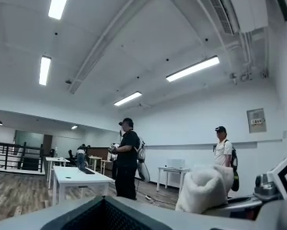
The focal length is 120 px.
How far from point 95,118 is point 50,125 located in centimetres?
227.6

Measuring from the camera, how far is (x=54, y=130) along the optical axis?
4.37m

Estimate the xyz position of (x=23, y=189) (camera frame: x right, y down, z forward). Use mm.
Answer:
(-2474, 1526, 1288)

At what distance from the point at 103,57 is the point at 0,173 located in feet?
15.30

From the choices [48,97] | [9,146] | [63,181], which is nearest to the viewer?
[63,181]

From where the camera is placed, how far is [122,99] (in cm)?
397.5

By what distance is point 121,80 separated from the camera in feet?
12.88

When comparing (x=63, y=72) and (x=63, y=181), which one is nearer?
(x=63, y=181)

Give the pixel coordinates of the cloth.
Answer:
[204, 187]

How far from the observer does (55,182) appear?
1.20 meters

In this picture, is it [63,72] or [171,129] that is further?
[171,129]

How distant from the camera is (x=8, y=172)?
5.661 ft

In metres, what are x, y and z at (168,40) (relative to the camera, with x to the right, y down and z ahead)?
(0.648, -1.697, 2.718)

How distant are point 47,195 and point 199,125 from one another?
14.579 ft

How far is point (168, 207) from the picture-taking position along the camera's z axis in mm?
2053

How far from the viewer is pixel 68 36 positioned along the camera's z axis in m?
2.21

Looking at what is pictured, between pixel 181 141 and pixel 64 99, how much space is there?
4558 millimetres

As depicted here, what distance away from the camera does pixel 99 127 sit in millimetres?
4934
